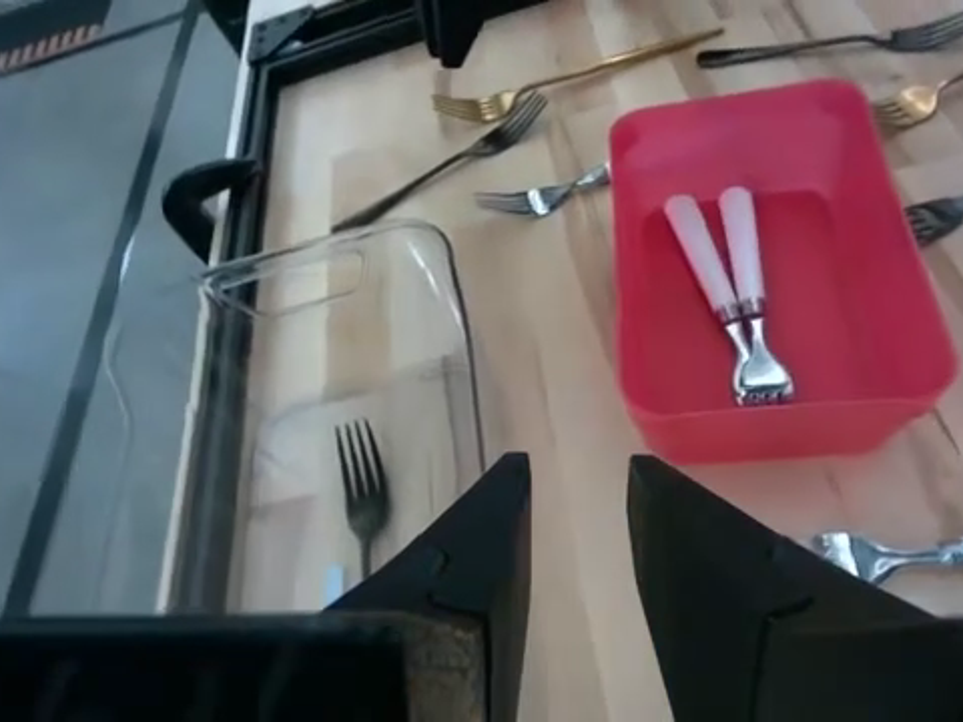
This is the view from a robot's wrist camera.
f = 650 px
Would a rule saying the gripper must be to the left of the white handle @ <687, 221>, in the camera's view, be satisfied?
yes
Suppose the white handle @ <687, 221> gets carried past the gold fork @ <486, 109> to its far side. Would it go left or right across the image?
left
